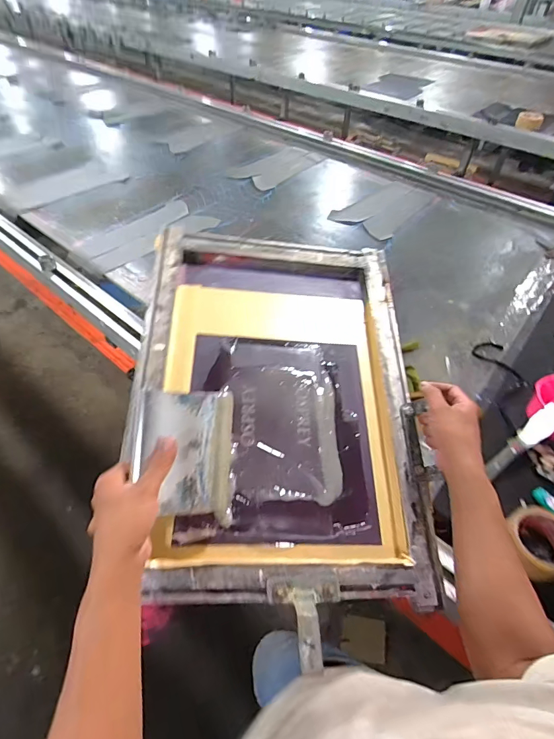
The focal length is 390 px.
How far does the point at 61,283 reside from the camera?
1015 millimetres

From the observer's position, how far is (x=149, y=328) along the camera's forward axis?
1.885 feet

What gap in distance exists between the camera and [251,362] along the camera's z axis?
60.2 centimetres

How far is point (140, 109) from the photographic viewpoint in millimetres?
2207

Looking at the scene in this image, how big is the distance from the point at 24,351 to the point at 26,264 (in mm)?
1188

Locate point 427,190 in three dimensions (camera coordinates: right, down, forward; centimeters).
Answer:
(54.1, -64.6, 140.6)

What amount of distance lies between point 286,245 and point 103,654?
24.14 inches

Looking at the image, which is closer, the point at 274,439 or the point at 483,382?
the point at 274,439

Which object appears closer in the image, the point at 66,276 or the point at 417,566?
the point at 417,566

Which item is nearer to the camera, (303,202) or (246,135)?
(303,202)

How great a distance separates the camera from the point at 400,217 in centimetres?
126.5

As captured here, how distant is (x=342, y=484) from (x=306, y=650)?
0.195 m

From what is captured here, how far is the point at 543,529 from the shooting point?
0.619 meters

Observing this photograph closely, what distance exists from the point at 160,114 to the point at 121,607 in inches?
96.48

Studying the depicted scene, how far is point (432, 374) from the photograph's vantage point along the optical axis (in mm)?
870

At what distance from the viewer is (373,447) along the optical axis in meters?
0.579

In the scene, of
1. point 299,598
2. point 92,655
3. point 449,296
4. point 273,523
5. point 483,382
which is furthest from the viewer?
point 449,296

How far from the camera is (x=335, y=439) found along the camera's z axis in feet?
1.854

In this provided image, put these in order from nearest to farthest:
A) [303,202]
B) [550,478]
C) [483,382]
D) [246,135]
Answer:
1. [550,478]
2. [483,382]
3. [303,202]
4. [246,135]

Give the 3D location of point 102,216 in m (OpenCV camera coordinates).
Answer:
(-0.581, -0.511, 1.304)

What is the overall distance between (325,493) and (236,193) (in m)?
1.221

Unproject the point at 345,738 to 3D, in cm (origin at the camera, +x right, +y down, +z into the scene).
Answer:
(5.2, 27.8, 29.5)

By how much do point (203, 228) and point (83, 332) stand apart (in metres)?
0.537
